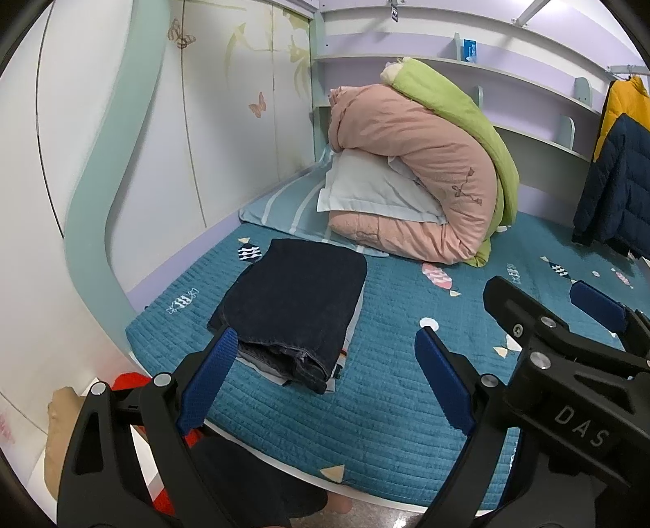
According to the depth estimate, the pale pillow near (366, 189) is sixty-four centimetres from the camera.
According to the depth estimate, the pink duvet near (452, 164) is fifty-two centimetres from the camera.
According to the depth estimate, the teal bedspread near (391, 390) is thirty-eight centimetres from the camera.
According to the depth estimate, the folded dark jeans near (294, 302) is forty-four centimetres from the camera.
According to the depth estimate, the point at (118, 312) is forty-one centimetres from the camera.
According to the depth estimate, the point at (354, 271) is fifty-three centimetres from the camera.
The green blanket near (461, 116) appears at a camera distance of fifty-three centimetres.
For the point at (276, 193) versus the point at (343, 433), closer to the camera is the point at (343, 433).
